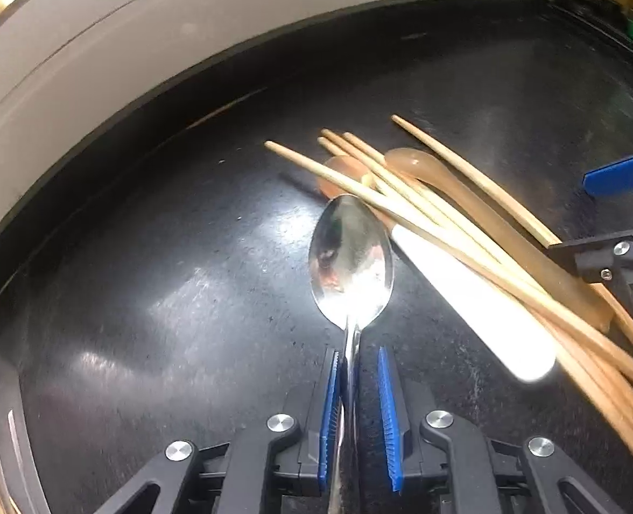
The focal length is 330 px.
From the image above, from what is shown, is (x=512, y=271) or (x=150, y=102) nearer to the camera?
(x=512, y=271)

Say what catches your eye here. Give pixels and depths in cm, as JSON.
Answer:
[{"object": "metal spoon", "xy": [351, 262], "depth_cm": 13.8}, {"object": "white utensil", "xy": [472, 310], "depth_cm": 12.5}, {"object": "brown spoon", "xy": [413, 164], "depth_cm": 16.8}]

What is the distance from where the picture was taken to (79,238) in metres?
0.200

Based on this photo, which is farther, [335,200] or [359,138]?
[359,138]

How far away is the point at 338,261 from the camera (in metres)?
0.139

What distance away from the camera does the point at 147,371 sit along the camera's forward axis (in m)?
0.142

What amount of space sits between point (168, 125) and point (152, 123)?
0.046ft

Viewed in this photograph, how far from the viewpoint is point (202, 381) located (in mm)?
136

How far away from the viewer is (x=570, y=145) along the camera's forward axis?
0.565 feet

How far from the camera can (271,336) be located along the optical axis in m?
0.141

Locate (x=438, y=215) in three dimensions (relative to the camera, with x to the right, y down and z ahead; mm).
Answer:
(58, -21, 151)

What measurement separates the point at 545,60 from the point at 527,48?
0.090ft

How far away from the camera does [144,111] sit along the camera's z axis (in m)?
0.208

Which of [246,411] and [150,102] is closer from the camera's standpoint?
[246,411]

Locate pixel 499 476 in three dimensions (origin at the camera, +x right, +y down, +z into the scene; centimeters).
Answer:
(4.0, 5.0, 5.4)

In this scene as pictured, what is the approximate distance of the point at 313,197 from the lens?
17.6 cm

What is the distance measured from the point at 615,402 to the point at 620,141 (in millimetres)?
215

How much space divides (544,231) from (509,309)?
4.8cm
